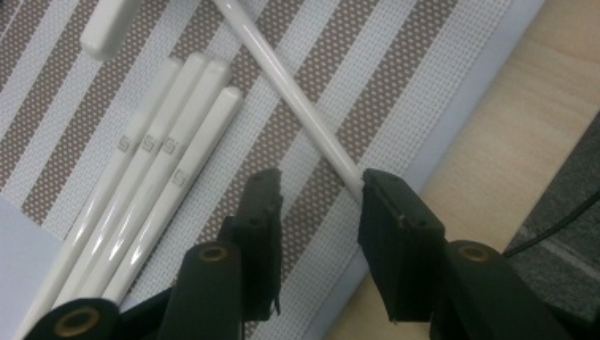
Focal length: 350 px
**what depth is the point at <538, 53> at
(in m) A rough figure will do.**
0.13 metres.

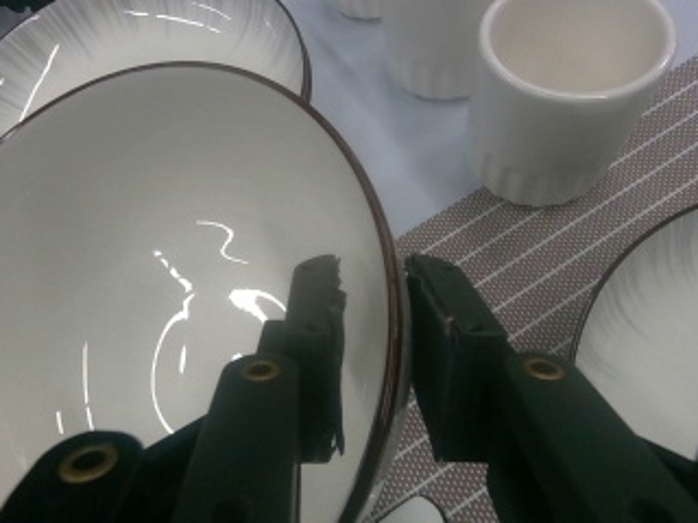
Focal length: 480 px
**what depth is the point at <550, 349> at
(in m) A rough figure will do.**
0.19 metres.

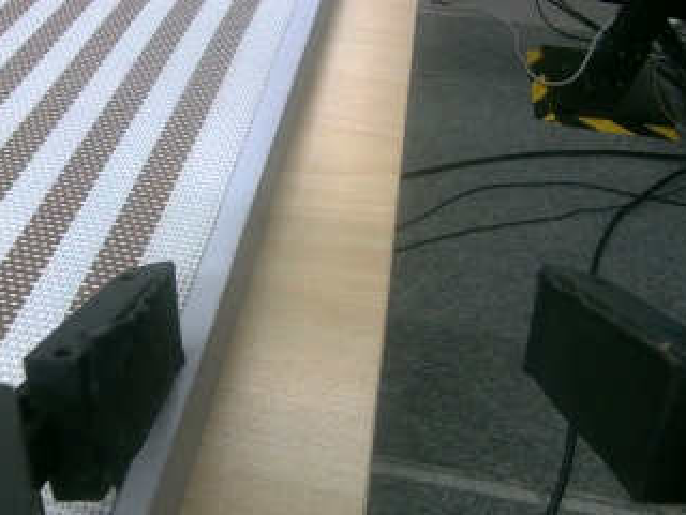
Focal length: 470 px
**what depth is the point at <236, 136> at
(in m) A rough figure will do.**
0.14 metres.

